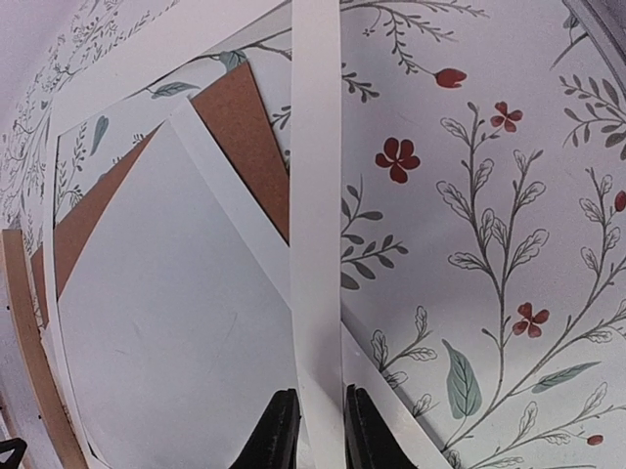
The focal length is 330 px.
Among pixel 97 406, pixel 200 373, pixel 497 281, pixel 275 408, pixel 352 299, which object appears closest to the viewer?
pixel 275 408

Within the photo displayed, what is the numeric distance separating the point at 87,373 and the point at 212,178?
204 millimetres

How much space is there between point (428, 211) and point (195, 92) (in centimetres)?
13.4

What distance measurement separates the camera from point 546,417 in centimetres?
9.6

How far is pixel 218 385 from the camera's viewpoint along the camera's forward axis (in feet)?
0.50

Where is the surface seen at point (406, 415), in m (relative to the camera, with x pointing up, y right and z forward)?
(-0.074, 0.037, 0.118)

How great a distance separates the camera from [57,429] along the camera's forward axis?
0.750ft

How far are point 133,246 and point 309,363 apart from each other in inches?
4.84

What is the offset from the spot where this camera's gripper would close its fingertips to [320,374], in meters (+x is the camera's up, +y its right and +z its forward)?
(-0.007, 0.001, 0.038)

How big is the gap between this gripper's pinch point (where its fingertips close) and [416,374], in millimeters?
45

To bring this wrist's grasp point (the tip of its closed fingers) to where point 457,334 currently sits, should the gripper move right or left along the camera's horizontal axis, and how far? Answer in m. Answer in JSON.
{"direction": "right", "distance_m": 0.052}

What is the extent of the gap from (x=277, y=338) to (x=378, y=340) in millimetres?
44

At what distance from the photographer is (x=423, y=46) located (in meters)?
0.12

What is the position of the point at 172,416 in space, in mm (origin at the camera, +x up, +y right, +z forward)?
(-112, -86, 169)

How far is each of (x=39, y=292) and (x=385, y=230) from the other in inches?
12.98

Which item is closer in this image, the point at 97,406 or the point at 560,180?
the point at 560,180

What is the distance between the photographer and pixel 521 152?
103mm

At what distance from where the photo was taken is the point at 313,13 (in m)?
0.13

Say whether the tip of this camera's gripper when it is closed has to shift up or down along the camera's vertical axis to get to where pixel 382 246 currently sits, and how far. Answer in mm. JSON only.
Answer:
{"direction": "up", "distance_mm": 47}

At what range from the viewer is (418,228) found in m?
0.12

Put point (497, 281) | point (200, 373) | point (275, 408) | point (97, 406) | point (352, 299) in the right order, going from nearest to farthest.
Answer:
point (275, 408) → point (497, 281) → point (352, 299) → point (200, 373) → point (97, 406)

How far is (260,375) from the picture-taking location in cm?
14.3

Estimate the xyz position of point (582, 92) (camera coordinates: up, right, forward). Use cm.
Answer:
(5.4, 10.3, 9.1)

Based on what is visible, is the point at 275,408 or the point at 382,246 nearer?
the point at 275,408

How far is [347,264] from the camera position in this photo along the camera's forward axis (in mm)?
129

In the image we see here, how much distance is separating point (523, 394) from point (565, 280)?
46 mm
